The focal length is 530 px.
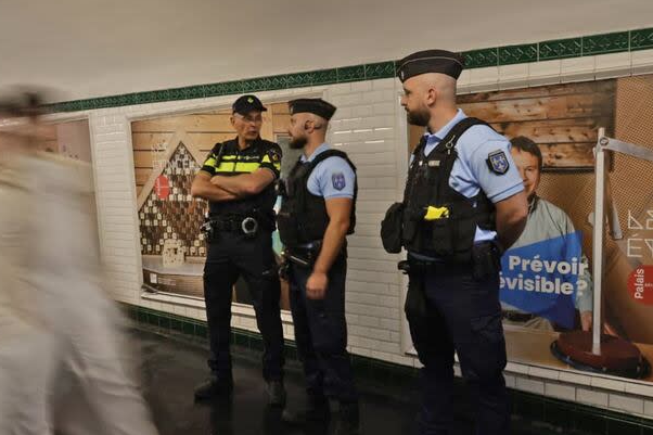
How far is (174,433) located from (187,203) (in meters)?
2.21

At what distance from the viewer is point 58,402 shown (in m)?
2.58

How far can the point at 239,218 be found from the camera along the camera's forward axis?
346 cm

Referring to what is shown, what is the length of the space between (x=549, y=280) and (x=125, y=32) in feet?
12.2

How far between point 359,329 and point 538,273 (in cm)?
133

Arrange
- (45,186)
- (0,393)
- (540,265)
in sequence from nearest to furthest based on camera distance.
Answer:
(0,393) → (45,186) → (540,265)

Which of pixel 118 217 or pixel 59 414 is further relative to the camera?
pixel 118 217

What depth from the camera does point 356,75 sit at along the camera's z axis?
366 centimetres

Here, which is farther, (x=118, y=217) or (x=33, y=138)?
(x=118, y=217)

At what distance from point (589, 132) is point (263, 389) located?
265 cm

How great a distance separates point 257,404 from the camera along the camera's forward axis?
11.6 ft

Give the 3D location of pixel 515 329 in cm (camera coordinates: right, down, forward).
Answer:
(113, 67, 321)

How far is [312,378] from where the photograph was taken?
133 inches

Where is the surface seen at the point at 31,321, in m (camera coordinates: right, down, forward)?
(-1.09, 0.39, 1.89)

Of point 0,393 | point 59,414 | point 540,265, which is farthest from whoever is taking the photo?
point 540,265

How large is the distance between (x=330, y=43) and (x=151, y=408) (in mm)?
2806

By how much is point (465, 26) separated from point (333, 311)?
6.09 ft

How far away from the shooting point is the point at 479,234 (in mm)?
2285

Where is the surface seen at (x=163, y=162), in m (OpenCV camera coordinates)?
(-1.54, -0.52, 4.90)

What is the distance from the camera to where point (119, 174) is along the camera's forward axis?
5.23m

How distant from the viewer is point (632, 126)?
2.80m

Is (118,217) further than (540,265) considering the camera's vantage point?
Yes

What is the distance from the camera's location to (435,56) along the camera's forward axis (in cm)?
238
